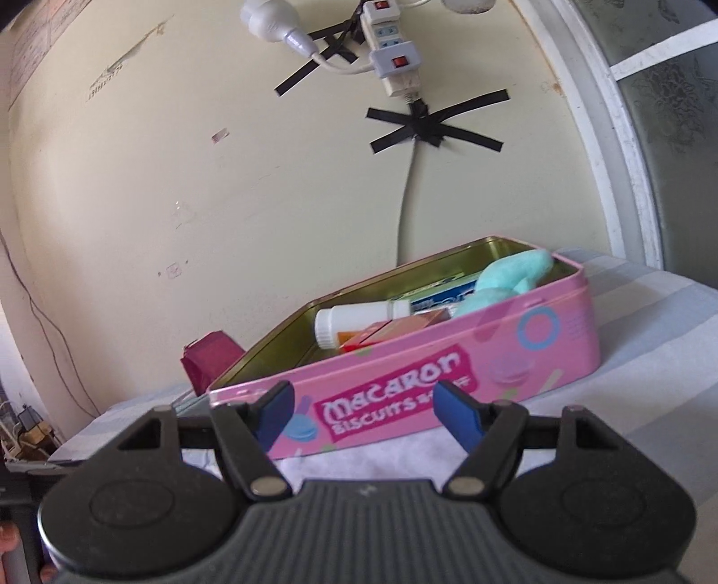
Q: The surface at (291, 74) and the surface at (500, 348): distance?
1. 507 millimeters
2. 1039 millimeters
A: 1
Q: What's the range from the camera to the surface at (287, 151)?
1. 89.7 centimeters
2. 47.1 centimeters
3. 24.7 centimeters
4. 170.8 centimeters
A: 2
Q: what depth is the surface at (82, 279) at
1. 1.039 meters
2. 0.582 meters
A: 2
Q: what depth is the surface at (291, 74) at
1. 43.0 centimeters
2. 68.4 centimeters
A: 1
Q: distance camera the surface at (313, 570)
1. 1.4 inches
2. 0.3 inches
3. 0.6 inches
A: 1
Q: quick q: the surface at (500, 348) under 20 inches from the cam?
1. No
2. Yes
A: 2
